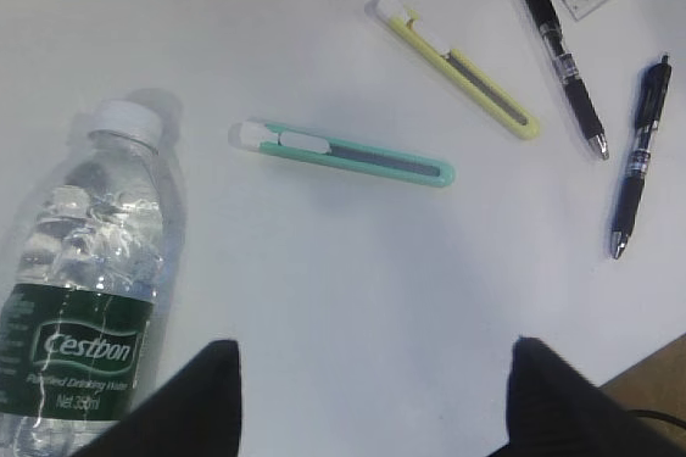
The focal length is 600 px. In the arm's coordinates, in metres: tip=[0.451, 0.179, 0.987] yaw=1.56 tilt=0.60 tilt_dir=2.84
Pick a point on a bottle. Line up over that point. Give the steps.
Bottle: pixel (76, 313)
Where the gripper would land: (294, 360)
Gap right in the picture ≈ -0.097 m
Gap up in the picture ≈ 0.021 m
Picture right, in the arm's axes = (cos(yaw), sin(yaw)) = (cos(1.56), sin(1.56)) = (0.011, 1.000)
Picture up, in the arm's axes = (-sin(yaw), cos(yaw)) = (-1.000, 0.011)
Move = gap right * picture right + gap up * picture up = -0.097 * (0.011, 1.000) + 0.021 * (-1.000, 0.011) = (-0.022, -0.097) m
Target = tip + move = (0.451, 0.179) + (-0.022, -0.097) = (0.429, 0.082) m
Distance to move = sqrt((-0.022)^2 + (-0.097)^2) = 0.099 m
Lined up before moving (within 0.02 m)? 0.099 >= 0.02, so no
